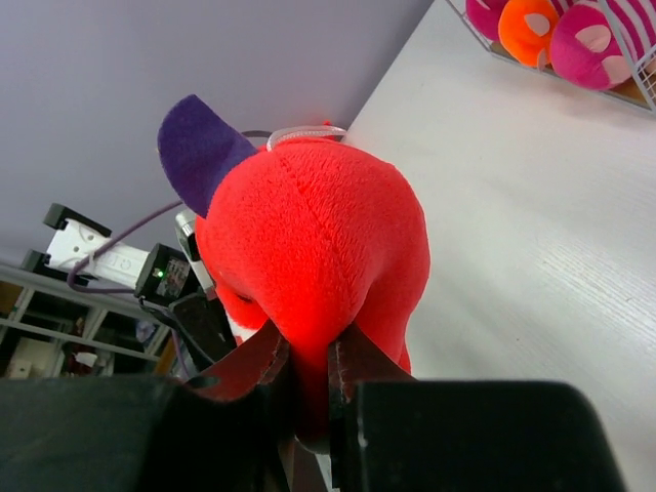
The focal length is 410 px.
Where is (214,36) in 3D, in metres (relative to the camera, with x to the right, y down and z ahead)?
(-0.215, -0.396, 0.748)

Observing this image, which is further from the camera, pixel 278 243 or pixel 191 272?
pixel 191 272

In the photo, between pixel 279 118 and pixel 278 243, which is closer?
pixel 278 243

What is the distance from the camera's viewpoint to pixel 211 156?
131mm

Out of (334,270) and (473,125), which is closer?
(334,270)

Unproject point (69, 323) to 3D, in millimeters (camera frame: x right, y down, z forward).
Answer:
(-1599, 457, 2458)

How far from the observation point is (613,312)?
0.361 m

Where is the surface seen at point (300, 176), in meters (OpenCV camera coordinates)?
(-0.008, -0.020, 0.114)

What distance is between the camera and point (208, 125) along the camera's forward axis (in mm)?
129

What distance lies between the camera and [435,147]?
0.636 m

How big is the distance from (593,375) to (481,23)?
0.447m

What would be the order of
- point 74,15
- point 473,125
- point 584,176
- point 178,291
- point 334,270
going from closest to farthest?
point 334,270, point 178,291, point 584,176, point 473,125, point 74,15

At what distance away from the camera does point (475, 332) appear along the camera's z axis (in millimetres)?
460

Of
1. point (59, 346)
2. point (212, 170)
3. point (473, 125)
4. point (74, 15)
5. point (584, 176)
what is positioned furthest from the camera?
point (59, 346)

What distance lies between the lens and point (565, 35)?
1.242 ft

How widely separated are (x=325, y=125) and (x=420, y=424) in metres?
0.914

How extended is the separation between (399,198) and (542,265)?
364 mm

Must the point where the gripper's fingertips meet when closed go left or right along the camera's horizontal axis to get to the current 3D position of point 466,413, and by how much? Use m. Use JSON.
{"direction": "right", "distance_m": 0.016}

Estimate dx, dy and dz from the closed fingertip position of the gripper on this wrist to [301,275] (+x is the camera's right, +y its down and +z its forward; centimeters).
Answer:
(-0.2, -1.2, -4.5)

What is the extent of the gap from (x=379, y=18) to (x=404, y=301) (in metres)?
0.851

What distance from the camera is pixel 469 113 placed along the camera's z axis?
60.4cm

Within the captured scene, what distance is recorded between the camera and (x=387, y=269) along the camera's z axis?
0.125 metres

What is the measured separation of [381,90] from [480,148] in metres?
0.344

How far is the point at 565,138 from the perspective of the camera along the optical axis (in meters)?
0.465

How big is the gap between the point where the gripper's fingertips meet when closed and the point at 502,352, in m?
0.347

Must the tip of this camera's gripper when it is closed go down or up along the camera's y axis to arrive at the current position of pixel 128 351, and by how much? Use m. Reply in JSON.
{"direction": "down", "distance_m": 0.612}

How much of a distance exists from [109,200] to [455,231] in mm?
681
